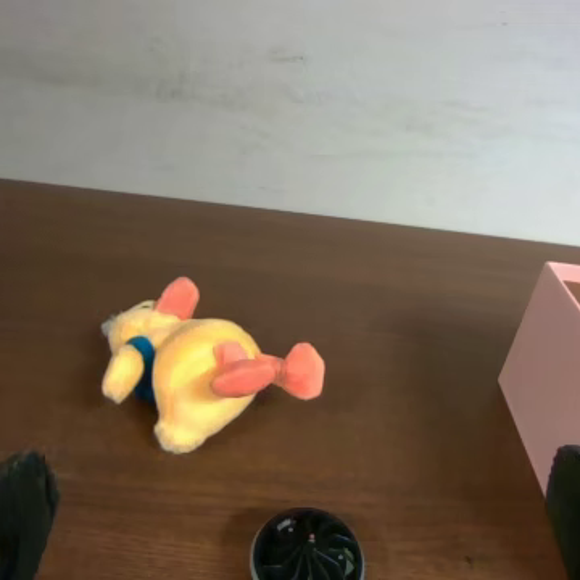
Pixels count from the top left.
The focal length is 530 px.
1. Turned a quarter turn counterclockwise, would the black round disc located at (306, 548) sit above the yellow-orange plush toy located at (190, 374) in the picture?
yes
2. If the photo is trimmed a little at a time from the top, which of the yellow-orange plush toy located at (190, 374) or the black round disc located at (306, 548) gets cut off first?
the yellow-orange plush toy
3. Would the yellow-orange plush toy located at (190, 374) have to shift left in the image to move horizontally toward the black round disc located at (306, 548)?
no
